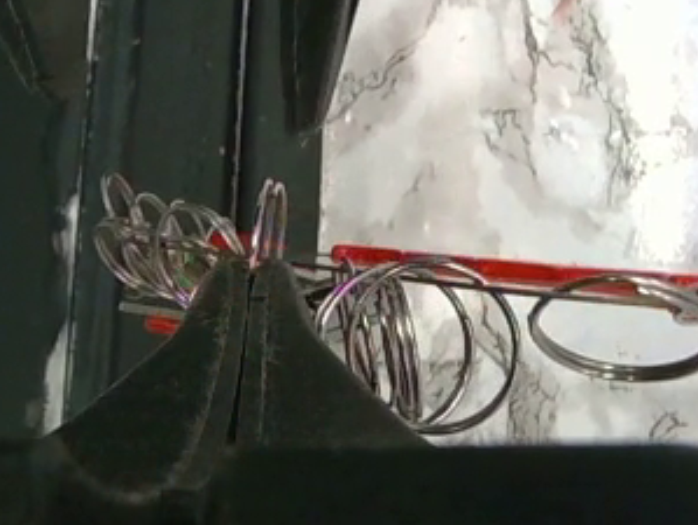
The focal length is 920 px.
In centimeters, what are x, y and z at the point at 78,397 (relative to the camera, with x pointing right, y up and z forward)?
(-10.6, -5.3, 36.1)

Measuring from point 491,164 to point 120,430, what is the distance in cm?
27.5

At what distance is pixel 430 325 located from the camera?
1.117 feet

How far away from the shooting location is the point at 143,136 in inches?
14.42

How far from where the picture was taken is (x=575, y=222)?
335 millimetres

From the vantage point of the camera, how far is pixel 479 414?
0.331 metres

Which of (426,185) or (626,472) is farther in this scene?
(426,185)

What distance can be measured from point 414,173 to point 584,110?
0.217 ft

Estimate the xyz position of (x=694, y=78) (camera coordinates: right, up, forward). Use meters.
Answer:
(0.124, 0.067, 0.331)

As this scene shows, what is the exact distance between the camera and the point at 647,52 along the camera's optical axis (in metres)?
0.335

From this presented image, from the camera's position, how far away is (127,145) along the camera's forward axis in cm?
36.7

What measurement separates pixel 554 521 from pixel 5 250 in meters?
0.368

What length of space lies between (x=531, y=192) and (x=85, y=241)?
176 mm

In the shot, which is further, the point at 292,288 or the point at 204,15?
the point at 204,15

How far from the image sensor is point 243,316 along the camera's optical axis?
0.387 feet

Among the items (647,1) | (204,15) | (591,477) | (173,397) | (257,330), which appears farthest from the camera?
(204,15)

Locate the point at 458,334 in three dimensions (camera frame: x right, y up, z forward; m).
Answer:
(0.039, -0.025, 0.338)

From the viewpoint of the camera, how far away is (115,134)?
36.8 cm

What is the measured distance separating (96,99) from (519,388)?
0.662ft

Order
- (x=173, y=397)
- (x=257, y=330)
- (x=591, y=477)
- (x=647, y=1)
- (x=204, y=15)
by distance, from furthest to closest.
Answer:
(x=204, y=15), (x=647, y=1), (x=257, y=330), (x=173, y=397), (x=591, y=477)

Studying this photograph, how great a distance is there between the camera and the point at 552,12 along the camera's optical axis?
0.342 metres

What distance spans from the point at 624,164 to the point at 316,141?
0.374ft

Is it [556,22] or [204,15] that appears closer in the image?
[556,22]
